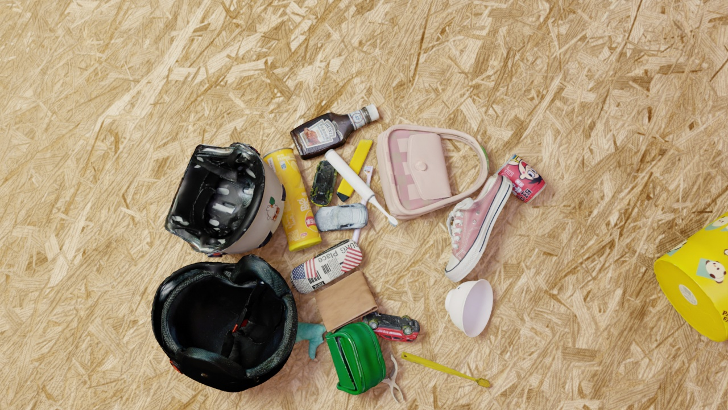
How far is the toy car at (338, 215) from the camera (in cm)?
111.2
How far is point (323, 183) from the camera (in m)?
1.118
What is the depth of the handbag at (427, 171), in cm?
111.3
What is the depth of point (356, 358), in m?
1.012
